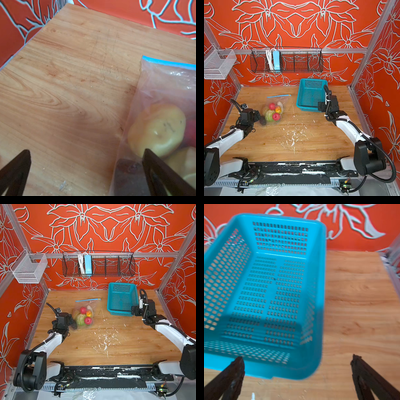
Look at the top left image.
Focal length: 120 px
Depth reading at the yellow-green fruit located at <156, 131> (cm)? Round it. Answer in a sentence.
Relative to the camera, the yellow-green fruit located at <156, 131> sits at a depth of 15 centimeters.
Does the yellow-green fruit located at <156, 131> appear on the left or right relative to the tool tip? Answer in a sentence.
To bring the tool in line with the yellow-green fruit located at <156, 131>, nudge it right.
